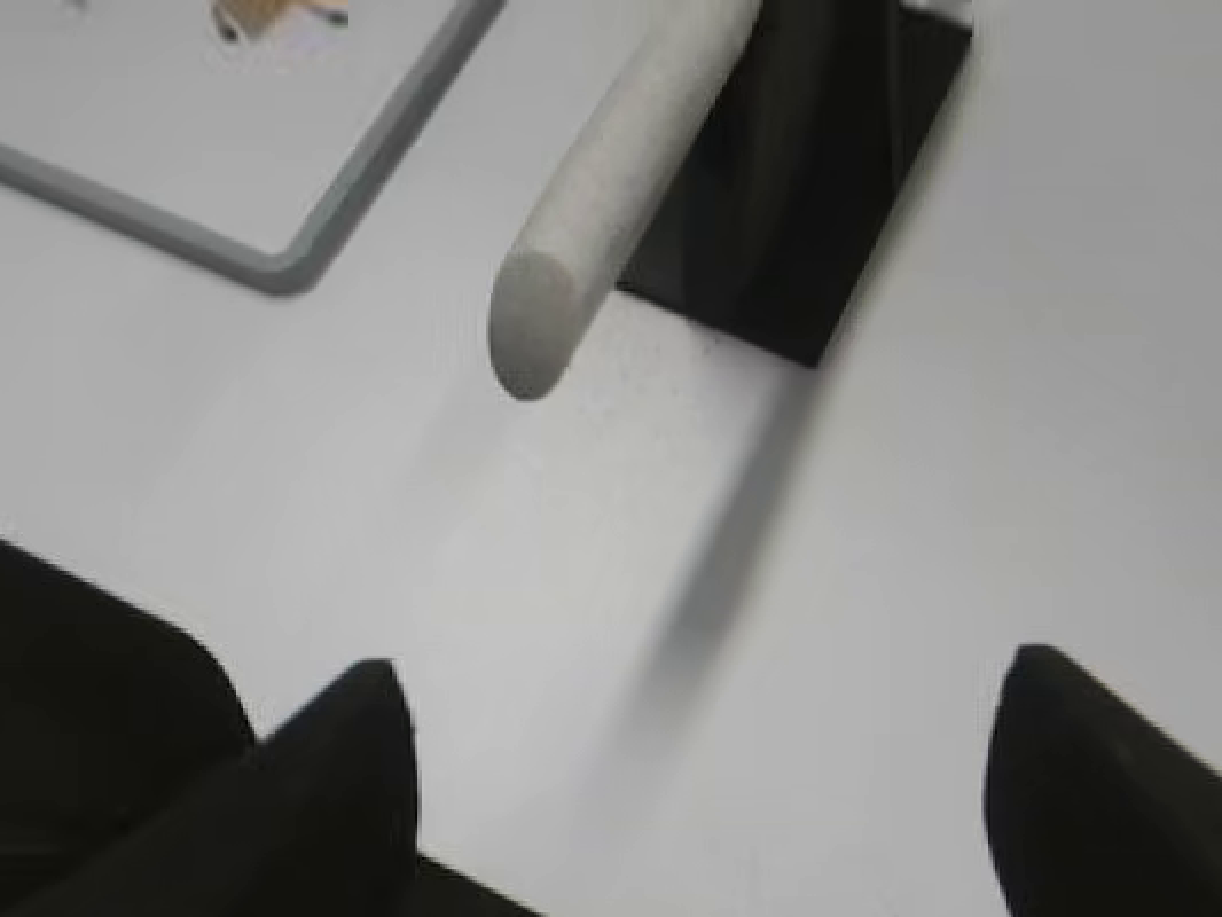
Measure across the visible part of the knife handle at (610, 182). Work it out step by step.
Actual size: about 2.1 cm
Edges: (564, 156), (656, 209)
Apparent size = sqrt((656 - 564)^2 + (209 - 156)^2) = 106 px
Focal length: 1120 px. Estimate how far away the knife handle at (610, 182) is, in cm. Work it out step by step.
Distance = focal length * actual size / apparent size = 1120 * 2.1 / 106 = 22.2 cm
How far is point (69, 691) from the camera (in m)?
0.33
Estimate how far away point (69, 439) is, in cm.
35.6
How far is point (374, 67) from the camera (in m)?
0.41
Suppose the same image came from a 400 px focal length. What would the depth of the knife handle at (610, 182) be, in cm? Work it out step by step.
Distance = focal length * actual size / apparent size = 400 * 2.1 / 106 = 7.9 cm
